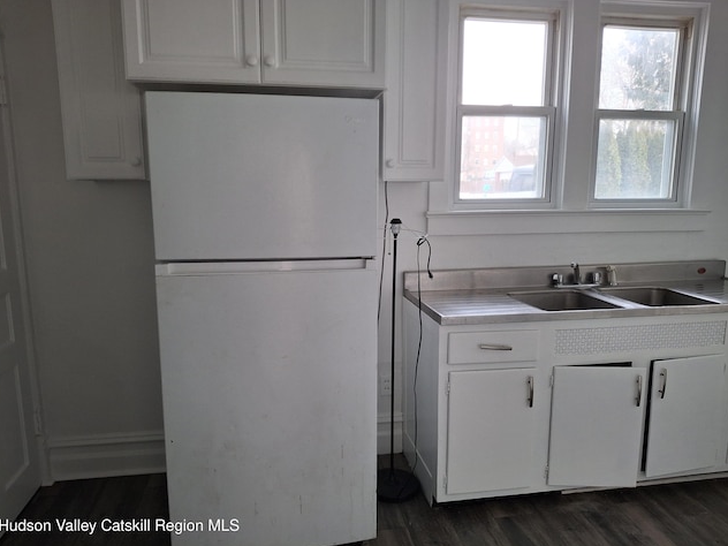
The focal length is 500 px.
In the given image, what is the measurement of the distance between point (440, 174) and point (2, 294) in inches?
74.7

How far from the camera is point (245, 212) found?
1.64 metres

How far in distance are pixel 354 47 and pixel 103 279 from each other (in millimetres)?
1544

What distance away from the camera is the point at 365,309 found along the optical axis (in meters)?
1.74

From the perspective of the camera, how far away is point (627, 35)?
8.56ft

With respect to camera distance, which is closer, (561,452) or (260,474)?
(260,474)

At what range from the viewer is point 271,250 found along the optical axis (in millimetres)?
1669

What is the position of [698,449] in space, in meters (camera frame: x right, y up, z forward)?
(1.52, -0.80, 2.26)

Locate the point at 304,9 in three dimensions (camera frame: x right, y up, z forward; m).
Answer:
(-0.20, 0.89, 1.68)

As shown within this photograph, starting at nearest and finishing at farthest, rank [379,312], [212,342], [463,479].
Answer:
[212,342], [463,479], [379,312]

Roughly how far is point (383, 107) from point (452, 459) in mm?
1486

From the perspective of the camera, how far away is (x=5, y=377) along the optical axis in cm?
205

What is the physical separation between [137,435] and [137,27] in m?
1.83

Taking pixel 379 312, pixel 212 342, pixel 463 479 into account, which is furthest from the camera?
pixel 379 312

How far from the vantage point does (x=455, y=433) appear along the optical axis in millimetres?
2052

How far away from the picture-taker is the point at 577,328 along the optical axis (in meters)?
2.09

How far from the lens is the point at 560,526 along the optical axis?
2050 mm

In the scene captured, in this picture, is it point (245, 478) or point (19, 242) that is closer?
point (245, 478)

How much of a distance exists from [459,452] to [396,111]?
1442 millimetres

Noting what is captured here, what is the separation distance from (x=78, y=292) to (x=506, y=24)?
244cm

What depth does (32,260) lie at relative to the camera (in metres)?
2.26

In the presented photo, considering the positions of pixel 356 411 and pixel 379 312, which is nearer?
pixel 356 411

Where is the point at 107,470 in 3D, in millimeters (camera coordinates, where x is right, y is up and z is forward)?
(-1244, -959, 2417)
